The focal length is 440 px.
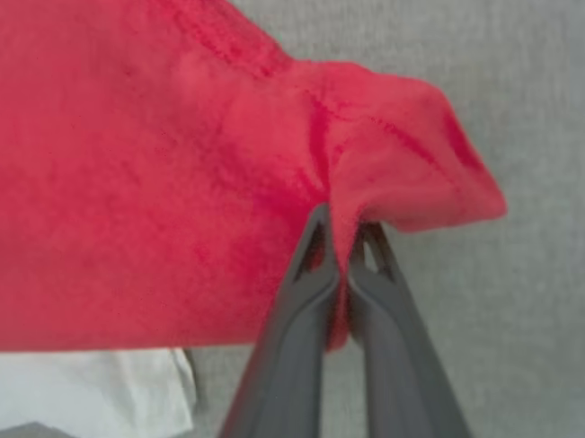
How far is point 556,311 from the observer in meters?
0.15

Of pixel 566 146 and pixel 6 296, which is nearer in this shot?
pixel 566 146

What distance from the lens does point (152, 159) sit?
164 mm

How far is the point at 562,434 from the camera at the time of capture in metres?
0.15

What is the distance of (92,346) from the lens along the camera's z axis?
0.571 feet

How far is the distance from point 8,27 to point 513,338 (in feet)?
0.70

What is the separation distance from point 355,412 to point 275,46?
0.13 m

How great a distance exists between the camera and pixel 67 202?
0.553 ft

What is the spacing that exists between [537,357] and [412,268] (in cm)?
5.5

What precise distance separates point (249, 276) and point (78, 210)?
68mm

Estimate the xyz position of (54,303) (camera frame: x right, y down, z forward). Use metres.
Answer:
(-0.088, 0.031, 0.175)

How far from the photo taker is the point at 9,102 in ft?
0.55

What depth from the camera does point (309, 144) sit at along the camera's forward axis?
14.9cm

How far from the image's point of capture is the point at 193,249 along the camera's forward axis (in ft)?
0.54

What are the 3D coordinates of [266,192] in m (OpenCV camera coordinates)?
(-0.009, -0.010, 0.159)

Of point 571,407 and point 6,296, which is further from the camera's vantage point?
point 6,296

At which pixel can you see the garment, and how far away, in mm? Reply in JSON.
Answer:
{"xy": [35, 141], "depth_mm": 167}
